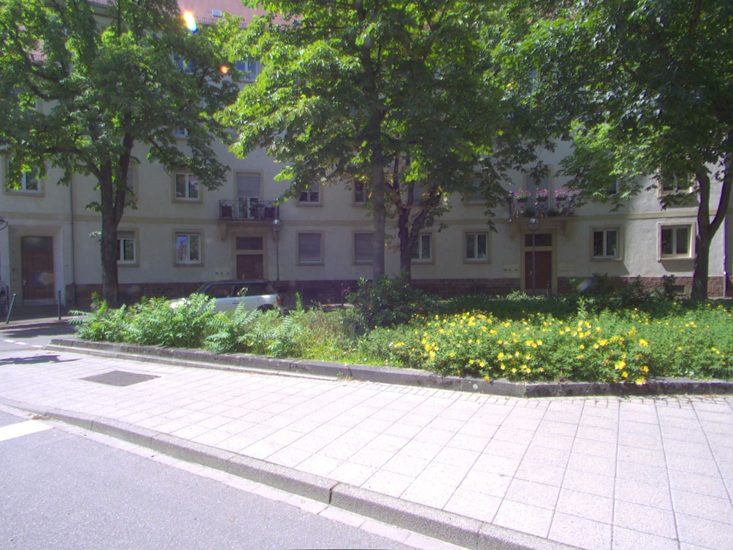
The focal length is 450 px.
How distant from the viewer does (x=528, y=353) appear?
5.28 metres

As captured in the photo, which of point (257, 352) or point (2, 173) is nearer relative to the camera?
point (257, 352)

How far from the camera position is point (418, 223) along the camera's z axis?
2057 cm

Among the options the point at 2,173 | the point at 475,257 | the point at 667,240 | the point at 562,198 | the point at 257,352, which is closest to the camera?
the point at 257,352

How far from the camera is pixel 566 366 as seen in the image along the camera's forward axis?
5035 mm

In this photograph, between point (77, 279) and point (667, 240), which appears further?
point (667, 240)

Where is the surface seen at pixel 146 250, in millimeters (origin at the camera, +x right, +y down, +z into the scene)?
(-10688, -1148, 21194)

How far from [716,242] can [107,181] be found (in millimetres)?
27228

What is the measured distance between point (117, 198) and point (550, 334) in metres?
17.5

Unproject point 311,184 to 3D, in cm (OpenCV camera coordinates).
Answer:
(-115, -180, 925)

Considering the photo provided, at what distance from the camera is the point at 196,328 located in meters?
8.17

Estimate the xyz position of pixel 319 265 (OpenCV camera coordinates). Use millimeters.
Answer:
(-2555, -468, 23947)

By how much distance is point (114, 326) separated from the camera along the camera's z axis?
9226mm

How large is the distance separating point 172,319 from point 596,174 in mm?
16992

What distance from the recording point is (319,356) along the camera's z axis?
679cm

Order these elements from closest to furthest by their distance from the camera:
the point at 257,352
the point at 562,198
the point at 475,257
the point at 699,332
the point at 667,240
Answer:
1. the point at 699,332
2. the point at 257,352
3. the point at 562,198
4. the point at 475,257
5. the point at 667,240

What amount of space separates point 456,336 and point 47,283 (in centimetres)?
2127

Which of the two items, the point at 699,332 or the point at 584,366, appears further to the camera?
the point at 699,332

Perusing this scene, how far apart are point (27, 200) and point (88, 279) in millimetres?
4069

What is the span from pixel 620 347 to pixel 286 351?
4.47 metres

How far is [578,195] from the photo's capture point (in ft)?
64.1

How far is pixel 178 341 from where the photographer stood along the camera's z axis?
8228mm

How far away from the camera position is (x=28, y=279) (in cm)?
1943
